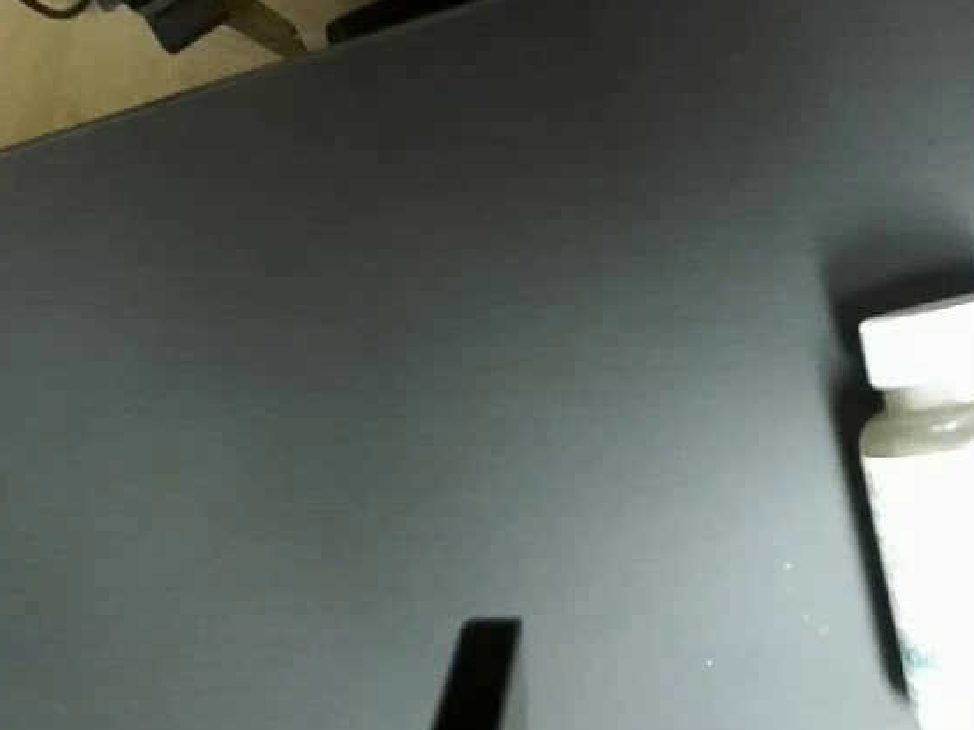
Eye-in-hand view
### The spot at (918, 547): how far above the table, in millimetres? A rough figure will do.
Approximately 37 mm.

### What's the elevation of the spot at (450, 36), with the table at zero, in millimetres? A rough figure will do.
Approximately 0 mm.

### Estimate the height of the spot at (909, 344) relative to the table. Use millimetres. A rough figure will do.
Approximately 32 mm.

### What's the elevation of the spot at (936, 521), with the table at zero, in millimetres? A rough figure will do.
Approximately 40 mm.

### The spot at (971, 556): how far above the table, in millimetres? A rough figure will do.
Approximately 42 mm.

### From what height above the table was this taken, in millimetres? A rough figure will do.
Approximately 330 mm.

